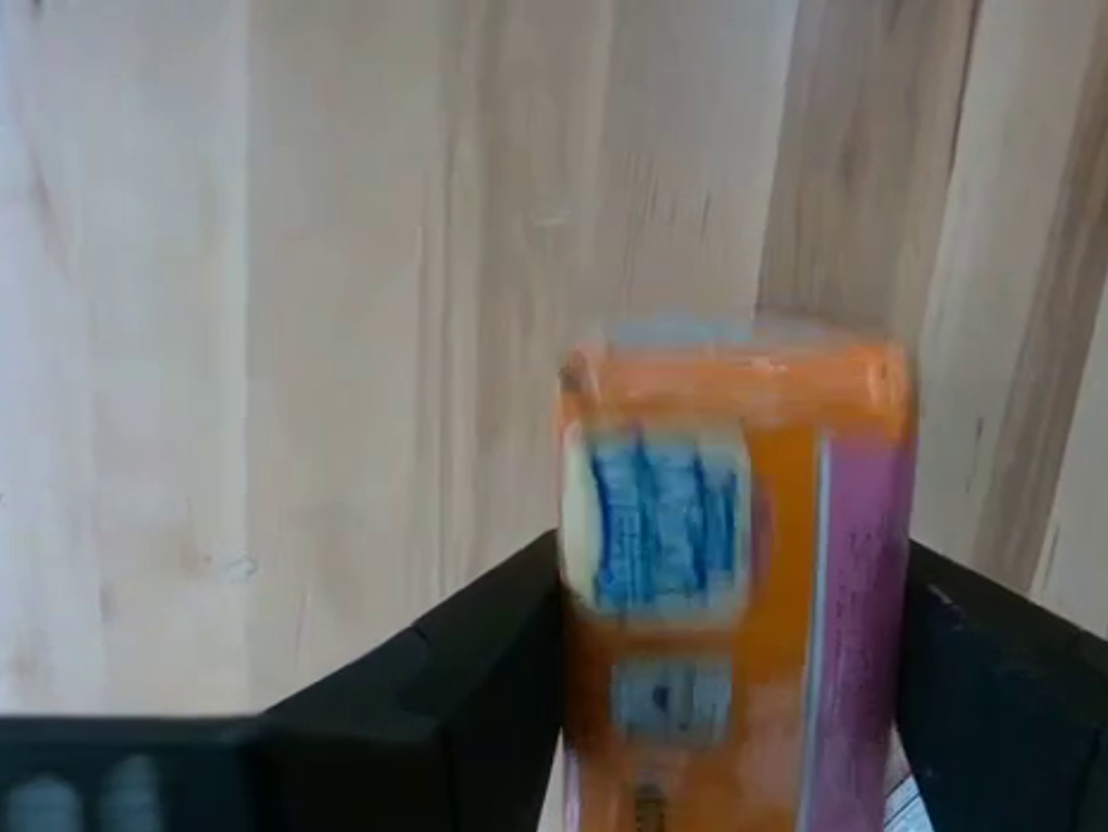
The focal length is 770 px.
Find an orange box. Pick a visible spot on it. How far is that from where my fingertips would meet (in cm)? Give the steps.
Where the fingertips would meet: at (732, 569), depth: about 11.0 cm
Orange box: at (737, 427), depth: about 8.0 cm
Ahead = object depth - fingertip depth = 8.0 - 11.0 = -3.0 cm
Right of the fingertips: about -0.2 cm
Down from the fingertips: about -2.0 cm
Straight-line distance = sqrt(ahead^2 + right^2 + down^2) = sqrt((-3.0)^2 + (-0.2)^2 + (-2.0)^2) = 3.6 cm
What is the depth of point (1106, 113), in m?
0.188
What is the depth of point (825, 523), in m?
0.082
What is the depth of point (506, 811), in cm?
7.4
